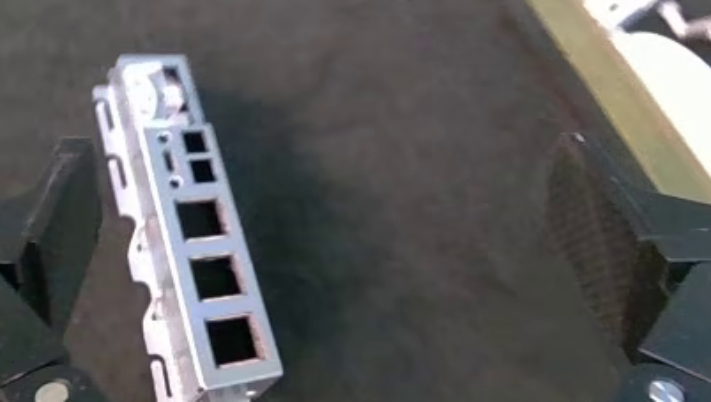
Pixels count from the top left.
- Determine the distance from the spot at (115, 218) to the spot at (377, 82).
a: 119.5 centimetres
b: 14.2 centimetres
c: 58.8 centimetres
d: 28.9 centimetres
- b
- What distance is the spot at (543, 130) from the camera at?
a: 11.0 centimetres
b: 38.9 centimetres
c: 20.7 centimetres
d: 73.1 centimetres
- b
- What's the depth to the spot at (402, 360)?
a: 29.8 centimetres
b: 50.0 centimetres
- a
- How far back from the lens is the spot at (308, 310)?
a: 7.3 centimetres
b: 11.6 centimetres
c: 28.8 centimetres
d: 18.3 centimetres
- c
